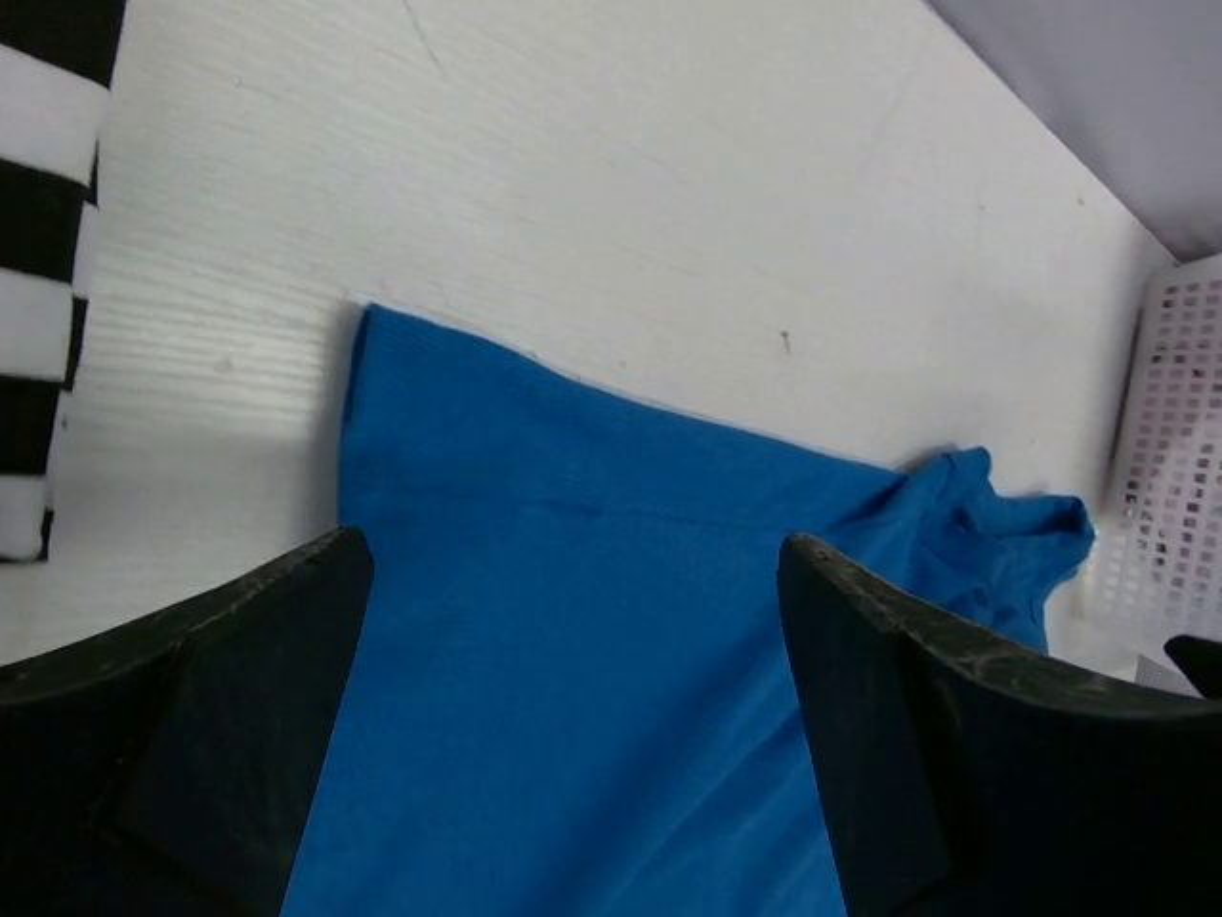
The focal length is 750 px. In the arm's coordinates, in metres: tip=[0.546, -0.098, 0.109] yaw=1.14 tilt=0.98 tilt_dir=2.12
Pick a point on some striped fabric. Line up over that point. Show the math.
Striped fabric: pixel (58, 42)
Going straight down, the gripper lands at: (390, 496)
Gap right in the picture ≈ -0.073 m
Gap up in the picture ≈ 0.094 m
Picture right, in the arm's axes = (cos(yaw), sin(yaw)) = (cos(1.14), sin(1.14)) = (0.418, 0.909)
Picture up, in the arm's axes = (-sin(yaw), cos(yaw)) = (-0.909, 0.418)
Move = gap right × picture right + gap up × picture up = -0.073 × (0.418, 0.909) + 0.094 × (-0.909, 0.418) = (-0.116, -0.027) m
New position = tip + move = (0.546, -0.098) + (-0.116, -0.027) = (0.430, -0.125) m
Distance to move = √((-0.116)² + (-0.027)²) = 0.119 m
Lined up to begin with (within 0.02 m)? 0.119 ≥ 0.02, so no
